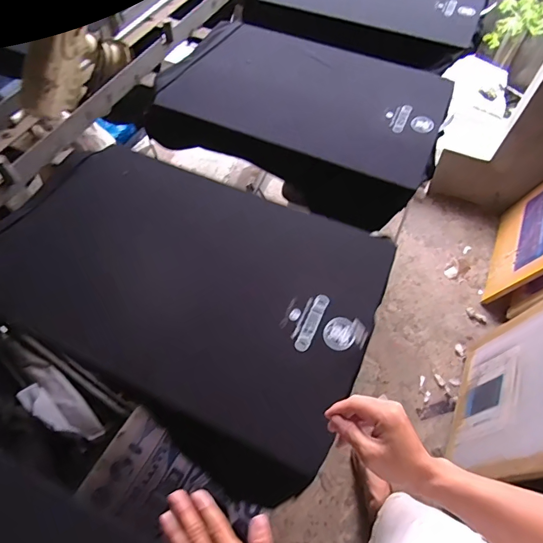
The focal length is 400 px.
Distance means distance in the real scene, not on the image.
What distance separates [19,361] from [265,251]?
3.234ft

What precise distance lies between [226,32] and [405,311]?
121.7 centimetres

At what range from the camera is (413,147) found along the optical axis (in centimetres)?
84.0

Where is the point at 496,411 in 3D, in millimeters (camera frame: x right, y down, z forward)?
(659, 409, 1156)

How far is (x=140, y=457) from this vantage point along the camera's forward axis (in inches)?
39.25

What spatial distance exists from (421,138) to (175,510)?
0.825m

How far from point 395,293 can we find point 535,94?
903 mm

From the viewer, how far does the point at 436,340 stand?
1602 millimetres

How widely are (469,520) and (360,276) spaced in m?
0.359

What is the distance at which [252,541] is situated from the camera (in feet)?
1.503

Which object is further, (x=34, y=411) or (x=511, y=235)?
(x=511, y=235)

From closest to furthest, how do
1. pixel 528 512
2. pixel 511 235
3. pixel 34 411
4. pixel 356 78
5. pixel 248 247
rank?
pixel 528 512
pixel 248 247
pixel 356 78
pixel 34 411
pixel 511 235

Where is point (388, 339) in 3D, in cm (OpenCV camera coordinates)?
(47.4, 27.5, 159.4)

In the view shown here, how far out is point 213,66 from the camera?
0.955 metres

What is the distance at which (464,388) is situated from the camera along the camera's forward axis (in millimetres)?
1422

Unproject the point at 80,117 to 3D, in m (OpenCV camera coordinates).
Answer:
(-0.419, -0.338, 0.868)

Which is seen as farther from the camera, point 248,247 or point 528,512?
point 248,247

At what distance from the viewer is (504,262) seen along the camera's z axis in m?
1.698

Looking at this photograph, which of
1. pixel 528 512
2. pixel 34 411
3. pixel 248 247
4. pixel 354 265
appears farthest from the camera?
pixel 34 411

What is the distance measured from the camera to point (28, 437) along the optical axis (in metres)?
1.008

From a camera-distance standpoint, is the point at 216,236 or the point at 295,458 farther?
the point at 216,236

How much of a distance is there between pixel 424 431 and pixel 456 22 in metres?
1.331

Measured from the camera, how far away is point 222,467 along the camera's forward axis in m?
0.582
